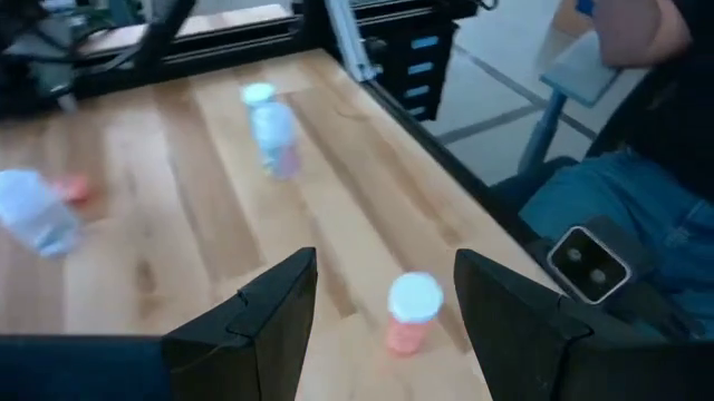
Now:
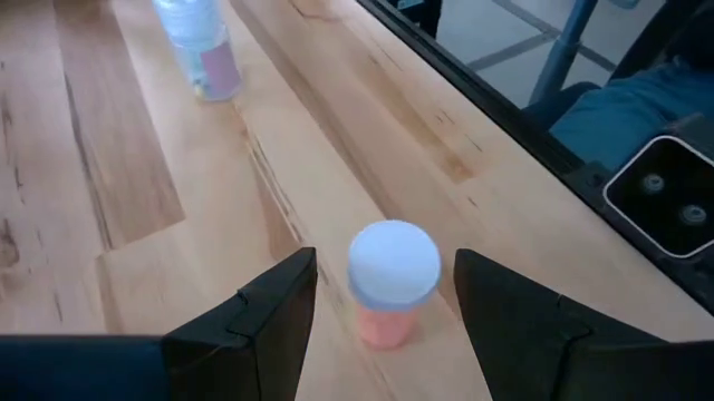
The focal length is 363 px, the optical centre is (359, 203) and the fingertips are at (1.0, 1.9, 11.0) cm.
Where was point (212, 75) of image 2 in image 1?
[281, 163]
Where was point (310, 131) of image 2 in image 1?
[349, 206]
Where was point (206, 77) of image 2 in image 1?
[276, 163]
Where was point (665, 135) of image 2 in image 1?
[579, 226]
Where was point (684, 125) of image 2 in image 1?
[589, 221]
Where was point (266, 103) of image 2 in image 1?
[316, 183]
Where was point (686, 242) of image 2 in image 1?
[596, 293]
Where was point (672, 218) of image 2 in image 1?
[587, 278]
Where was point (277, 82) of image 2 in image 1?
[324, 168]
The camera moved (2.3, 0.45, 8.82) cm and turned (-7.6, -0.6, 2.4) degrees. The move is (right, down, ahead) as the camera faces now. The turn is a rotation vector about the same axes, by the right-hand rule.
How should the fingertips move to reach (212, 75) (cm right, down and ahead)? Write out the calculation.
In image 1: (281, 163)
Lens distortion: small
Corrected for the turn = (281, 163) rotated by (7.6, 0.6, -2.4) degrees = (281, 117)
Shift in x = 281 - 212 = 69 px
Pixels from centre = 281 - 359 = -78 px
Depth = (focal length * move right - pixels from centre * move ahead) / shift = (363 * 2.3 - (-78) * 8.82) / 69 = (834.9 - (-687.96)) / 69 = 1522.86 / 69 = 22.1 cm
Right of the camera ~ -9.0 cm
Down from the camera ~ -7.9 cm
From the fingertips = (right, down, depth) - fingertips = (-9.0, -7.9, 22.1) - (1.0, 1.9, 11.0) = (-10.0, -9.8, 11.1) cm
Would the fingertips close on that exact spot? no
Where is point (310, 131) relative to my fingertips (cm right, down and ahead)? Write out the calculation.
In image 1: (349, 206)
Lens distortion: small
Corrected for the turn = (349, 206) rotated by (7.6, 0.6, -2.4) degrees = (352, 158)
Shift in x = 352 - 310 = 42 px
Pixels from centre = 352 - 359 = -7 px
Depth = (focal length * move right - pixels from centre * move ahead) / shift = (363 * 2.3 - (-7) * 8.82) / 42 = (834.9 - (-61.74)) / 42 = 896.64 / 42 = 21.3 cm
Right of the camera = (x - centre x) * depth / focal length = (310 - 359) * 21.3 / 363 = -2.9 cm
Down from the camera = (y - centre y) * depth / focal length = (131 - 203) * 21.3 / 363 = -4.2 cm
From the fingertips = (right, down, depth) - fingertips = (-2.9, -4.2, 21.3) - (1.0, 1.9, 11.0) = (-3.9, -6.1, 10.3) cm
Would the fingertips close on that exact spot? no
